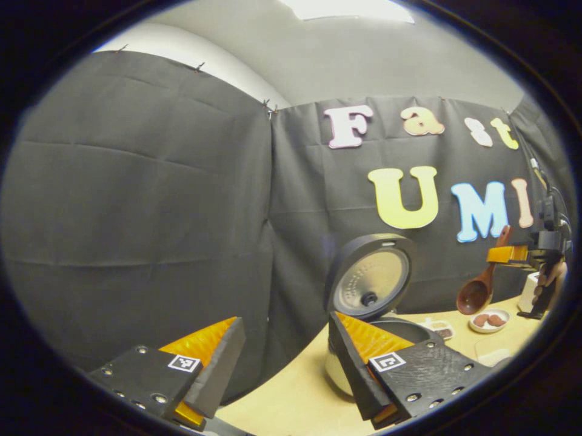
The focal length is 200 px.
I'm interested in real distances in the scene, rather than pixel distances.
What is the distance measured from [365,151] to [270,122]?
0.694 meters

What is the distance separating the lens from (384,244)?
36.5 cm

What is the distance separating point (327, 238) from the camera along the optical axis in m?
0.946

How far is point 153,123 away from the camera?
0.509 m

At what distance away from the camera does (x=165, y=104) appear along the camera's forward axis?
0.542 meters

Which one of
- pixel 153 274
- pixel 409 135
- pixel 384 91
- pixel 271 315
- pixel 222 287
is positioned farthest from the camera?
pixel 384 91

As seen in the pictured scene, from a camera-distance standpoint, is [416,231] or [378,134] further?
[378,134]

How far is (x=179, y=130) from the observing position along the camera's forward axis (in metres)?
0.621

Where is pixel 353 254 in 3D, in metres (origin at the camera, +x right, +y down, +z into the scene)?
(0.122, 0.082, 0.360)

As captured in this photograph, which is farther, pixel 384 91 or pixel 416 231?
pixel 384 91

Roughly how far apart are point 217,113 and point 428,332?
124.0 centimetres

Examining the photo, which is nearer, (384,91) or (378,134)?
(378,134)

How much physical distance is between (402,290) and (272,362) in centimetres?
99.1

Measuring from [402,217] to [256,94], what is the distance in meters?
2.662

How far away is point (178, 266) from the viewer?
1.909 ft

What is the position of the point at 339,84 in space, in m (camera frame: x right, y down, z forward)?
(0.713, -2.181, 2.088)

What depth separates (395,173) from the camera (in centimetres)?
84.6

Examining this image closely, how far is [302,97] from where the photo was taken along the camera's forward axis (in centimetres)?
259.5

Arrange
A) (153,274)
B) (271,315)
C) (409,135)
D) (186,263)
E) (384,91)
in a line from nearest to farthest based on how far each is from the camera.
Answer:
(153,274)
(186,263)
(409,135)
(271,315)
(384,91)

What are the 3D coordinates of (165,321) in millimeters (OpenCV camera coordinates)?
(-437, 412, 480)

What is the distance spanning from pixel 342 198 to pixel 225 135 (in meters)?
0.691

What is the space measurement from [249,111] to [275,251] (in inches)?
38.58

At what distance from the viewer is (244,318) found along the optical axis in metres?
0.783
